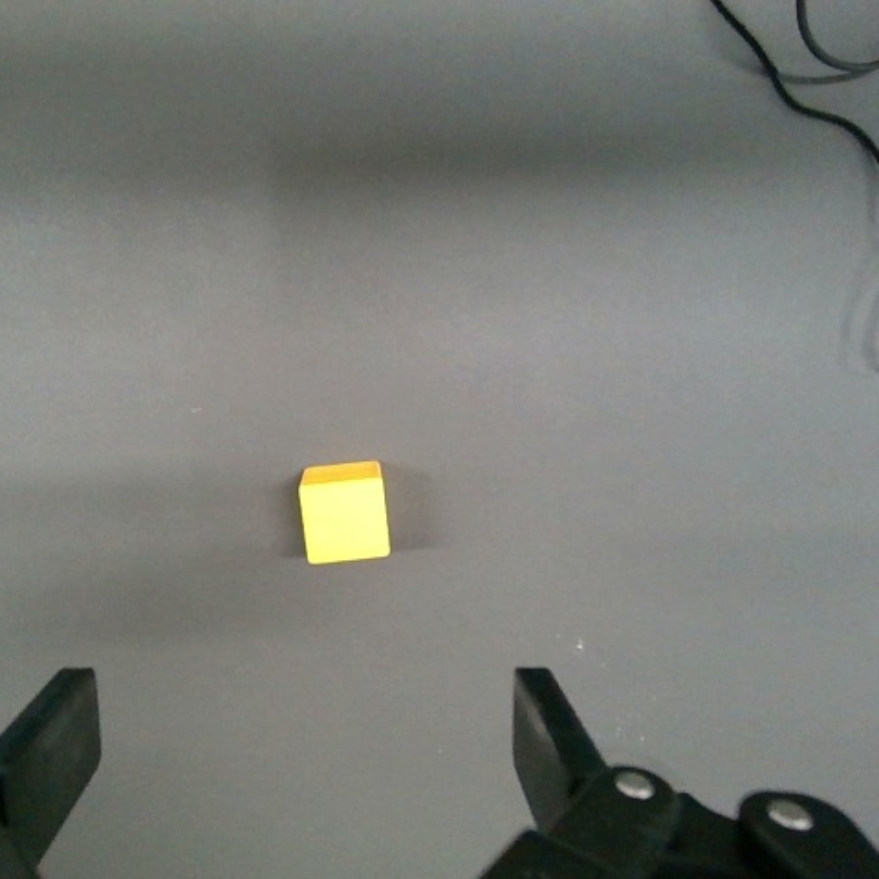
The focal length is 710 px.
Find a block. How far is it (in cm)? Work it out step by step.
Pixel: (347, 515)
Endpoints: (338, 463), (349, 561)
Size in pixels = √((349 - 338)² + (561 - 463)²) = 99 px
Real size ≈ 6.3 cm
Distance from the camera = focal length × real size / size in pixels = 710 × 6.3 / 99 = 45.2 cm
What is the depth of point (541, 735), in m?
0.13
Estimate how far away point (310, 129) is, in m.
0.43
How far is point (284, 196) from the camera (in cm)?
44.1
